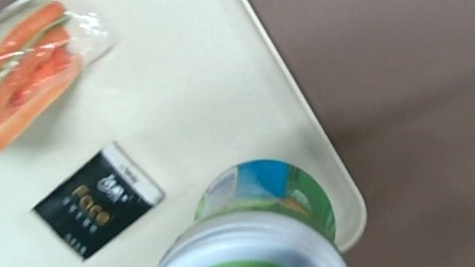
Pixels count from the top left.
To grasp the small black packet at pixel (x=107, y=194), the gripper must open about 0.05 m.
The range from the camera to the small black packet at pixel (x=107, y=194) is 0.39 m.
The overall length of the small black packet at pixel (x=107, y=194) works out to 0.07 m.
